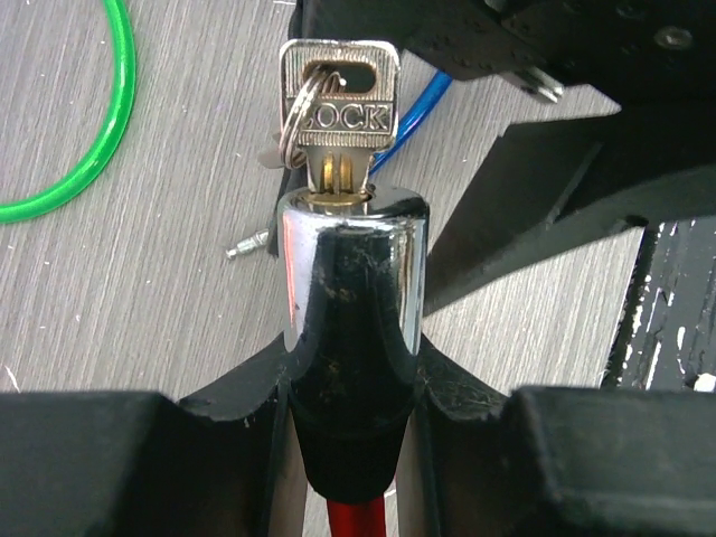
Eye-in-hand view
> I'm curious how wide the small key near (347,128) is. Give it in meters.
0.018
